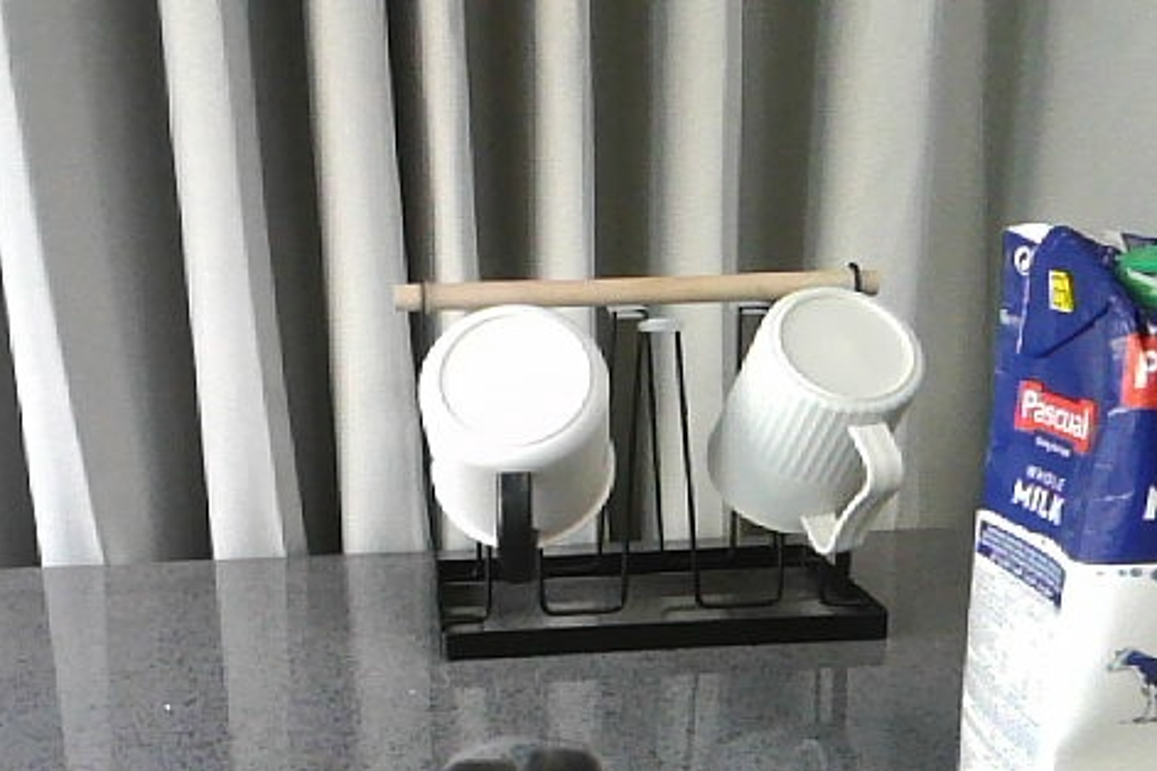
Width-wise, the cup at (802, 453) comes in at 8.2 centimeters.
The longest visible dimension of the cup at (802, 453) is 11.6 centimeters.
